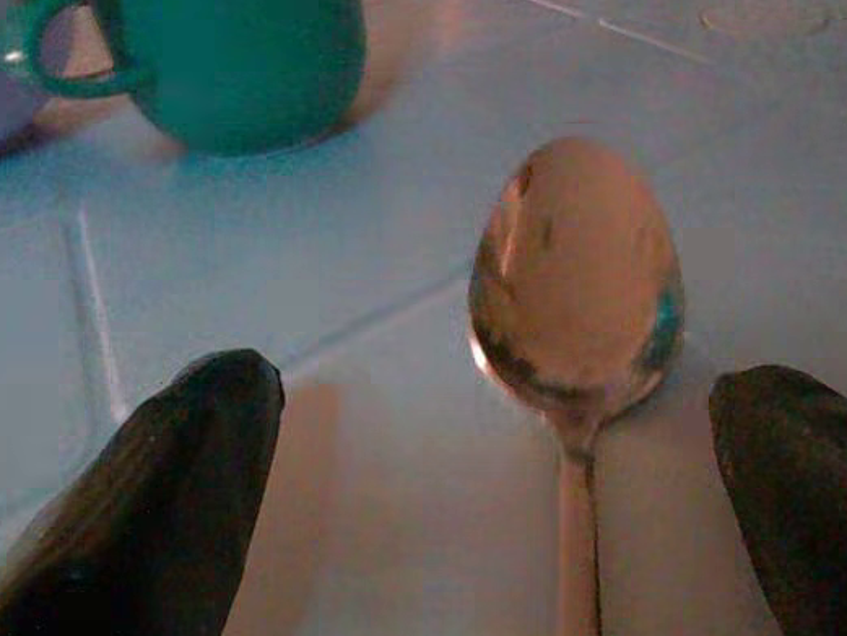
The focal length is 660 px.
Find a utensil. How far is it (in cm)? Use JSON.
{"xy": [239, 60], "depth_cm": 17.1}
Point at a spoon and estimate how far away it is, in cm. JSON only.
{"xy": [576, 285], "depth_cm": 11.3}
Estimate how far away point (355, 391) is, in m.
0.12
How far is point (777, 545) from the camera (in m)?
0.08
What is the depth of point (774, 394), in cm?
8.6
